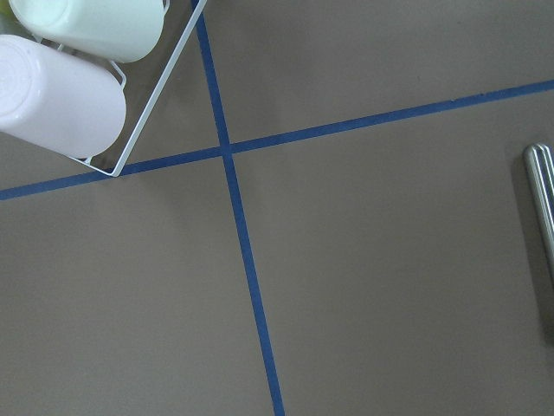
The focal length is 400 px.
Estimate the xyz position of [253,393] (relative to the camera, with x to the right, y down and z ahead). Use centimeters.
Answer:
(-2.4, 18.1, 39.7)

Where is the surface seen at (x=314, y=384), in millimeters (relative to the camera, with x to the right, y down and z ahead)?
(37, 172, 398)

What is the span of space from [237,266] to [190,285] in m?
0.050

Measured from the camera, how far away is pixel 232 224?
40.1 cm

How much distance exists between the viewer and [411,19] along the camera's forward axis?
0.409m

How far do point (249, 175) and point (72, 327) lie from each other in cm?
22.9

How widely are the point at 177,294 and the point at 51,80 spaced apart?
0.227 m

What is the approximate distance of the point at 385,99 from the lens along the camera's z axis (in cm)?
40.7

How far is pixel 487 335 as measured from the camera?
1.320 ft

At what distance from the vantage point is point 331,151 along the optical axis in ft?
1.327

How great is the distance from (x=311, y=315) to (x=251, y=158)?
0.548 ft

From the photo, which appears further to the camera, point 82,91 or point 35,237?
point 35,237

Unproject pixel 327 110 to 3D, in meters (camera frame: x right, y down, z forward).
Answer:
(0.050, -0.100, 0.405)

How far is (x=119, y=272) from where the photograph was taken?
397 mm

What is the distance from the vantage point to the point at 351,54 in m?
0.407

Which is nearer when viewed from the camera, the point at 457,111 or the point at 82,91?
the point at 82,91

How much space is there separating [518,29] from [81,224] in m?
0.483

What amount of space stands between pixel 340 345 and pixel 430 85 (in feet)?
0.907

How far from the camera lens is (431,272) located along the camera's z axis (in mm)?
403

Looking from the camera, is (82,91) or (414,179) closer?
(82,91)

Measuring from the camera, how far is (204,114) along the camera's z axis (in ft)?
1.322
